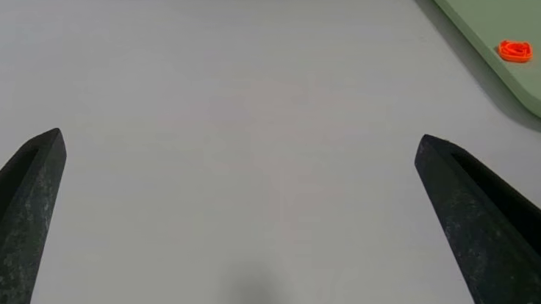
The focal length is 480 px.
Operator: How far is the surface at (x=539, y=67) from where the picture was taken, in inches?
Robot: I'd estimate 12.3 inches.
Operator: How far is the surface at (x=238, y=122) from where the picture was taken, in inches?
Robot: I'd estimate 11.0 inches.
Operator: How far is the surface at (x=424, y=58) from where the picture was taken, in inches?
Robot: I'd estimate 12.9 inches.
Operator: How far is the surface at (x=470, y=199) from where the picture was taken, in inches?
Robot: I'd estimate 4.1 inches.
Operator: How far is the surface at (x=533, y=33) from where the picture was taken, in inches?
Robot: I'd estimate 13.5 inches.
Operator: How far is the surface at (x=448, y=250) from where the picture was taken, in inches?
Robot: I'd estimate 8.5 inches.
